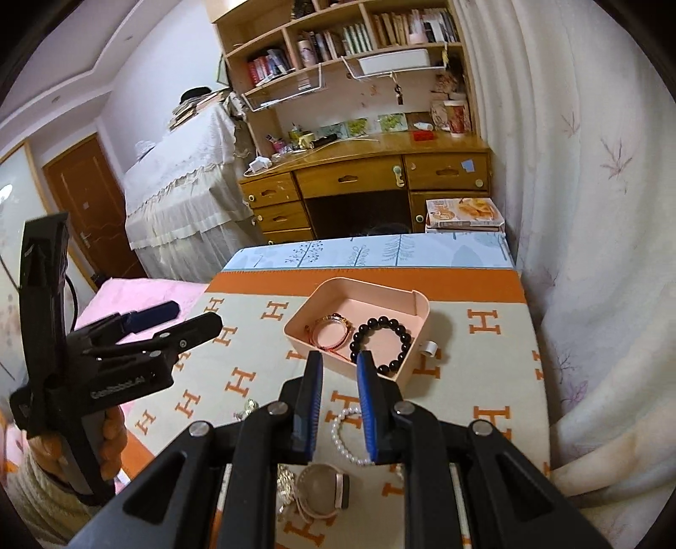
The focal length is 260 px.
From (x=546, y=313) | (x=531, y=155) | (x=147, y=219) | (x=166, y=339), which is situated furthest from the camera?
(x=147, y=219)

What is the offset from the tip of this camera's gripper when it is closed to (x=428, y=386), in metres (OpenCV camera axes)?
(0.105, 0.078, 0.153)

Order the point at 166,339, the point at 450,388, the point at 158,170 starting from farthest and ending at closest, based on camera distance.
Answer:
the point at 158,170, the point at 450,388, the point at 166,339

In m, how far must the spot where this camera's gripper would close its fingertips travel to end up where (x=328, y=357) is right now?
0.182

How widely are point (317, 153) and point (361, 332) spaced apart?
42.84 inches

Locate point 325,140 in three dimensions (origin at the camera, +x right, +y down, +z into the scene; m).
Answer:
(-0.076, -0.866, 1.310)

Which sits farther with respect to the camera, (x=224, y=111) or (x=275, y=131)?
(x=275, y=131)

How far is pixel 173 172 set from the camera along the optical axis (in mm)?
1309

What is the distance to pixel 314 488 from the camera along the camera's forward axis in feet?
0.724

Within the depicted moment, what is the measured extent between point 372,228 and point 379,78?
897mm

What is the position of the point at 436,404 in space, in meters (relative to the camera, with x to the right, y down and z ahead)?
(0.111, 0.131, 0.261)

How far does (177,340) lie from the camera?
136 millimetres

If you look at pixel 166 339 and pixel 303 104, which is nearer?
pixel 166 339

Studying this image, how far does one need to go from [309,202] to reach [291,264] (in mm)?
759

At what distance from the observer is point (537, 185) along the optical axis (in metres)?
0.389

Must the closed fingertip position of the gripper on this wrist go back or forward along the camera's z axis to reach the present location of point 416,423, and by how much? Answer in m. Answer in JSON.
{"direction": "back", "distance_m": 0.061}

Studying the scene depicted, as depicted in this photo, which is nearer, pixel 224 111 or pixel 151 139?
pixel 224 111

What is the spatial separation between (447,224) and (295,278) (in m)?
0.493

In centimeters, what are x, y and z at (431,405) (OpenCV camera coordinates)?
(10.6, 13.2, 26.3)

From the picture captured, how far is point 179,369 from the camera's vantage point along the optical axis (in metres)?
0.406

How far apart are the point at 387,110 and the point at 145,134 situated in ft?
6.385

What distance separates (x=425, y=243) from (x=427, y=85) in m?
1.140

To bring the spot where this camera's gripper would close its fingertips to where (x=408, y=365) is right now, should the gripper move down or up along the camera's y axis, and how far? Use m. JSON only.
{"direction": "down", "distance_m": 0.048}

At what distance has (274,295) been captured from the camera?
49.1cm

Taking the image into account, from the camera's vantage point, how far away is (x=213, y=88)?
1117 mm

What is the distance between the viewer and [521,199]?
64.1cm

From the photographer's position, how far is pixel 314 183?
1094 millimetres
